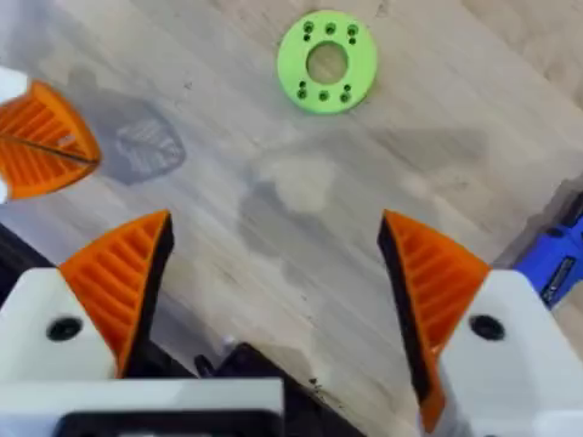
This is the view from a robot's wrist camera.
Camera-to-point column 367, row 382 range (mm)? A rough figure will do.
476 millimeters
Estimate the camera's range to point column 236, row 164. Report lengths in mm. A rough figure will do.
436 millimeters
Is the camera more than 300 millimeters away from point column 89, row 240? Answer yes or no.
yes
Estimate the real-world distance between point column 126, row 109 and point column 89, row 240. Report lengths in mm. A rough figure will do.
143 millimeters
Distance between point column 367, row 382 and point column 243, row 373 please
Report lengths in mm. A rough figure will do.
132 millimeters
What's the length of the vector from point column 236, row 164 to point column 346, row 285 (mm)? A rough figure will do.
166 millimeters
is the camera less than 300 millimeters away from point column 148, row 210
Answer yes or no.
no
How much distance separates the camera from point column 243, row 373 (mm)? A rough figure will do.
451 millimeters
